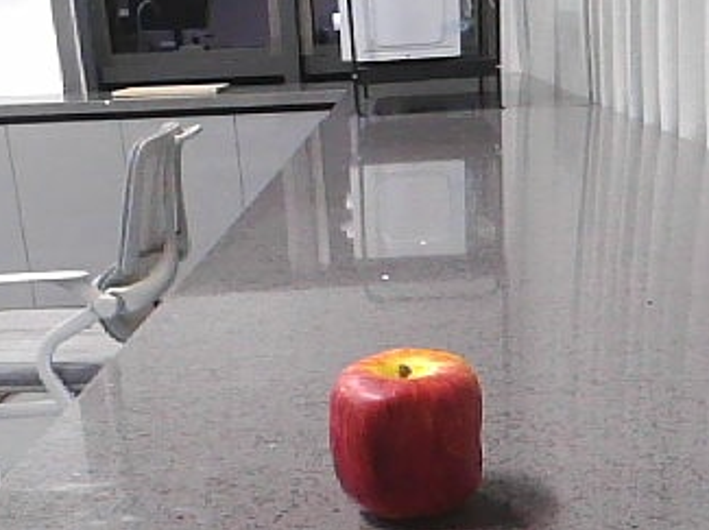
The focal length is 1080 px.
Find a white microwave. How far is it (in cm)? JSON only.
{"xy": [400, 5], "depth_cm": 262.0}
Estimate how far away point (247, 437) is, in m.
0.57
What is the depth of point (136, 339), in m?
0.78
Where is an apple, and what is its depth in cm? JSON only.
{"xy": [406, 435], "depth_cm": 43.2}
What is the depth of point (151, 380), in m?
0.68
